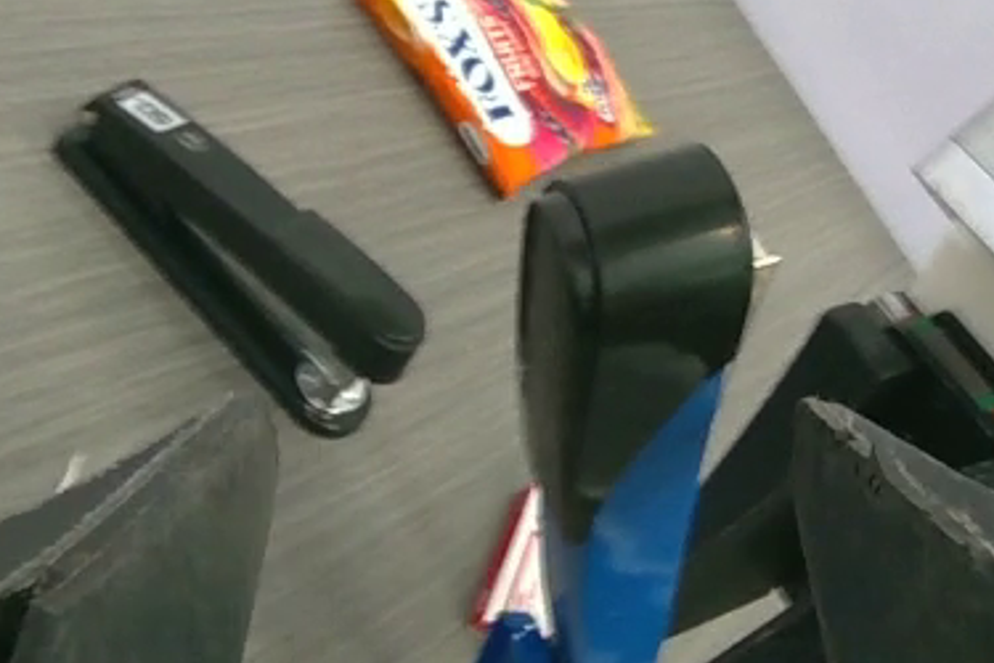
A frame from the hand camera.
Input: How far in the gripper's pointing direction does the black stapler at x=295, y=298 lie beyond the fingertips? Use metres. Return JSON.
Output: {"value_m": 0.150}
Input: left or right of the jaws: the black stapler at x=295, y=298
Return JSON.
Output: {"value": "left"}
